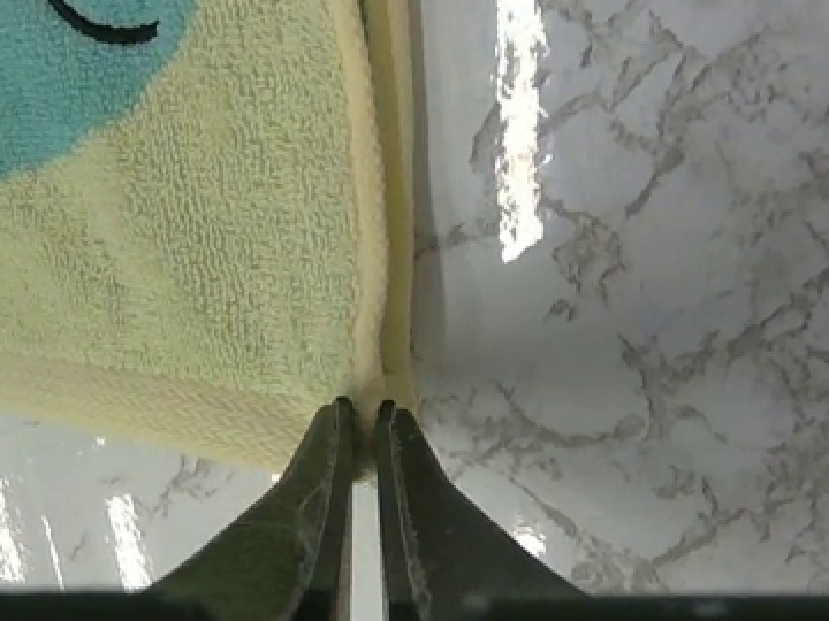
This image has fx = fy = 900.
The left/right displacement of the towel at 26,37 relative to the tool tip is 6 centimetres to the left.
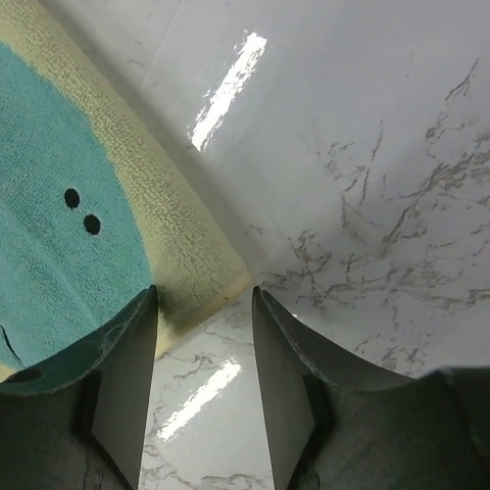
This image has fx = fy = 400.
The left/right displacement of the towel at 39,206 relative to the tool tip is 7 centimetres to the left.
